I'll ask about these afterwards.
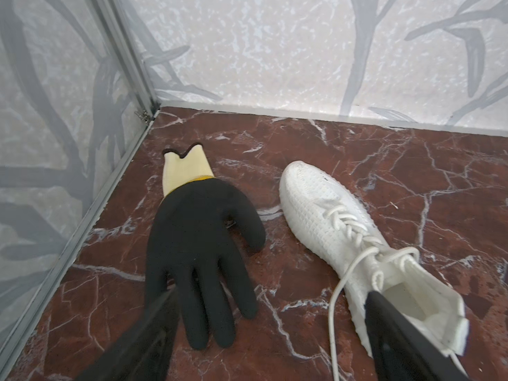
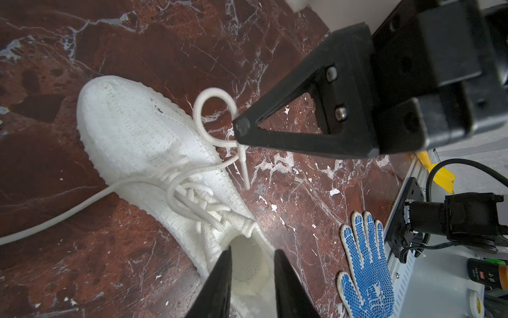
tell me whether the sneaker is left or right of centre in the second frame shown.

left

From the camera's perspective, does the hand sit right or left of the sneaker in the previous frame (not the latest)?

left

